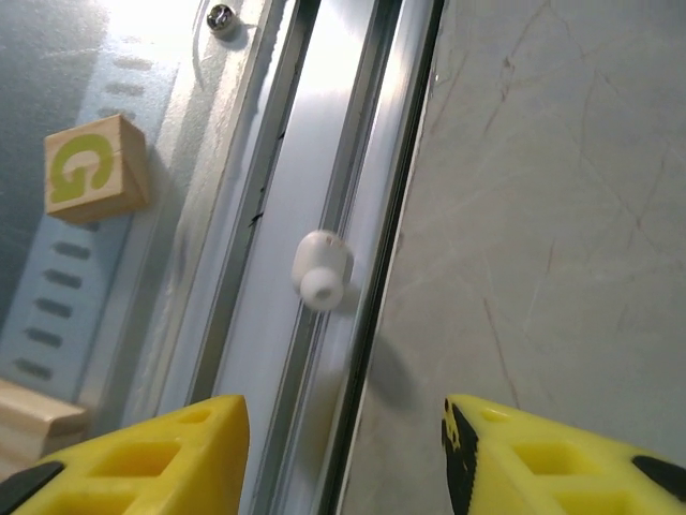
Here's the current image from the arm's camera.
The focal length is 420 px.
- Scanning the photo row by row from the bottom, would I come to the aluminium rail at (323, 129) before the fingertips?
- no
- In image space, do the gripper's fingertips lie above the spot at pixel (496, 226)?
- no
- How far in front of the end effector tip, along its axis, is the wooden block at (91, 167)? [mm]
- around 69 millimeters
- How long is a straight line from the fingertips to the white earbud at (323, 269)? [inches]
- around 1.6 inches
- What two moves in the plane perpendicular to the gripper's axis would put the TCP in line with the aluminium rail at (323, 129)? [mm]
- left: 7 millimeters and up: 49 millimeters
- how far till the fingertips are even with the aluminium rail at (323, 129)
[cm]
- around 7.8 centimeters
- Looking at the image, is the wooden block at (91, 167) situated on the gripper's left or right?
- left
